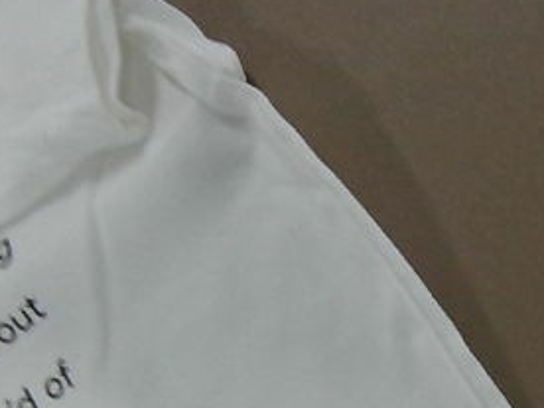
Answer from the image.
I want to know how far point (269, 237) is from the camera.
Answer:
Around 26.1 cm.
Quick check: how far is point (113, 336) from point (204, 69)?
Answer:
Around 8.3 cm.
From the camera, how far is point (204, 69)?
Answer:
Around 27.0 cm.
